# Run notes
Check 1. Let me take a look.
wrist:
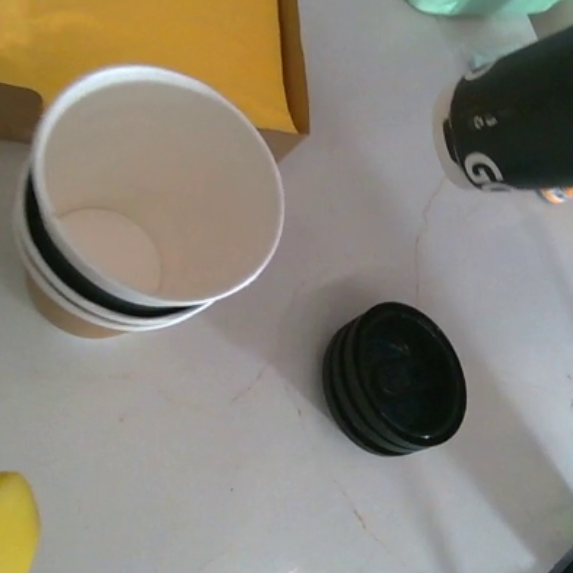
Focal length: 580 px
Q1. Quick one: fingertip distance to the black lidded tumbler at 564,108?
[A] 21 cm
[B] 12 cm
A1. [A] 21 cm

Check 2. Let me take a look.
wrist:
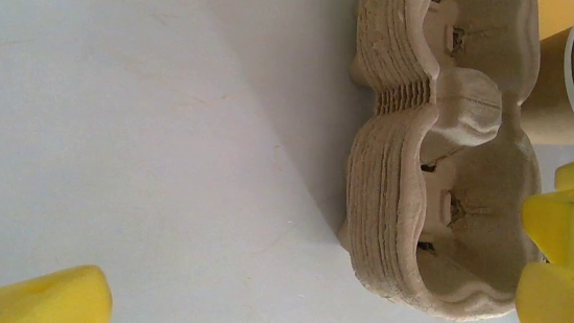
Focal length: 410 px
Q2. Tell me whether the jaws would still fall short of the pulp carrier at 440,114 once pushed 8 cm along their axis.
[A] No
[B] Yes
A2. [B] Yes

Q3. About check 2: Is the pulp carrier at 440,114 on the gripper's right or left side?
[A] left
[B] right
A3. [B] right

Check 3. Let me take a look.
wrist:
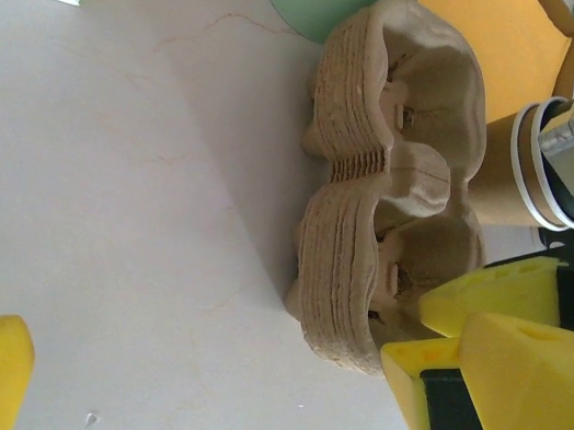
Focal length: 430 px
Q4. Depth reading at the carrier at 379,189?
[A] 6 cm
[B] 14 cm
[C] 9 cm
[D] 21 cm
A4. [D] 21 cm

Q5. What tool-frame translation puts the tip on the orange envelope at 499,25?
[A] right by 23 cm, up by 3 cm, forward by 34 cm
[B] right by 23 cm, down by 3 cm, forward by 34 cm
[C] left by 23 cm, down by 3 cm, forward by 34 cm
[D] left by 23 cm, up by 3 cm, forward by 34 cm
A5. [A] right by 23 cm, up by 3 cm, forward by 34 cm

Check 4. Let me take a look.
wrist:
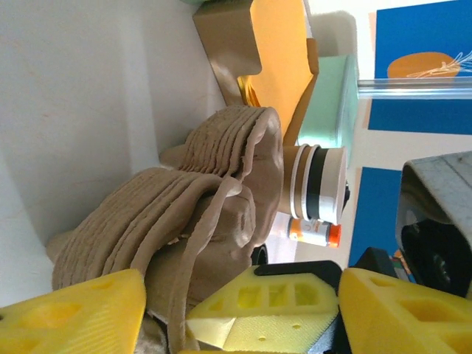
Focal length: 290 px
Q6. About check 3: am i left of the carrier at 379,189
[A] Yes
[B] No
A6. [A] Yes

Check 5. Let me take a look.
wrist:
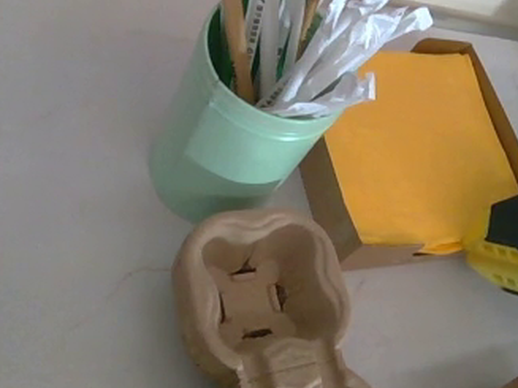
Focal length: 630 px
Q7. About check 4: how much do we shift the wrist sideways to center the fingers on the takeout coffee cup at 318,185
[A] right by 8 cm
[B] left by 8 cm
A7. [A] right by 8 cm

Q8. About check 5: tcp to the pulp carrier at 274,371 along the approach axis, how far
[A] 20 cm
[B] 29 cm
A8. [A] 20 cm

